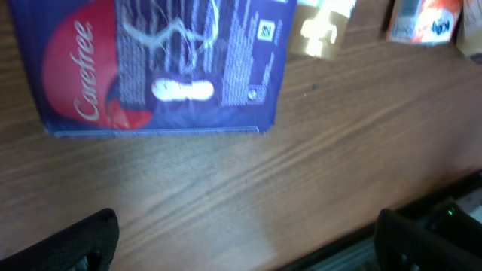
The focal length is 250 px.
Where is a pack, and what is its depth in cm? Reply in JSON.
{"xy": [146, 67], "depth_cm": 11.0}
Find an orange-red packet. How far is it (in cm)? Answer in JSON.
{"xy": [424, 18], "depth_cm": 19.2}
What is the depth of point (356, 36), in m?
0.209
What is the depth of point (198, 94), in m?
0.125
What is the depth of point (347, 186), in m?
0.309
